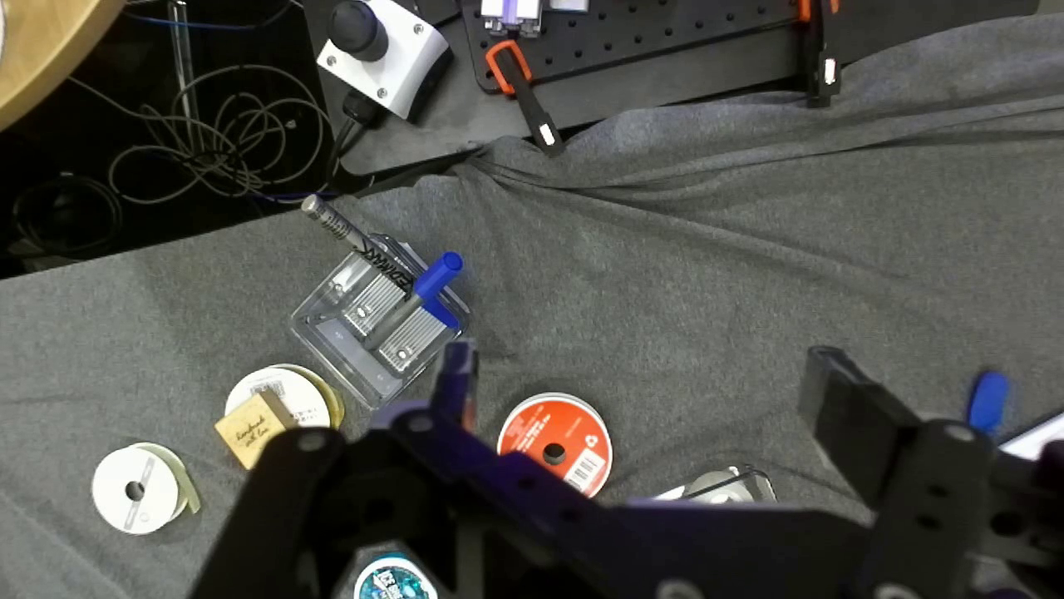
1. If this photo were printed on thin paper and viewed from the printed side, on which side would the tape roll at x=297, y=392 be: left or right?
Left.
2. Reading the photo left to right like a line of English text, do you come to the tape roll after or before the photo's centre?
Before.
